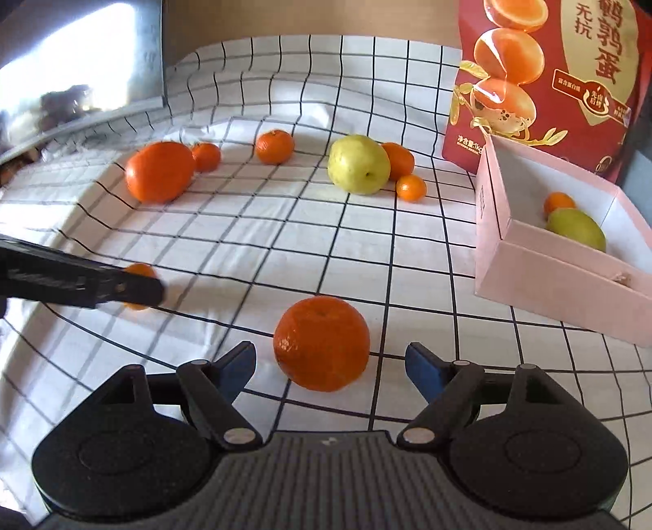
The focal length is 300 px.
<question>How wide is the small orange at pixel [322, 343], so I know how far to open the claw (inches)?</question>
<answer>1.6</answer>
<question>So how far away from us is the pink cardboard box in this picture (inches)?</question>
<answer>6.6</answer>
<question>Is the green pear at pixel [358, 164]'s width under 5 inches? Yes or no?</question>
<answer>Yes</answer>
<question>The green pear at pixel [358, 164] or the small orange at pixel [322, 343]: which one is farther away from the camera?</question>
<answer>green pear</answer>
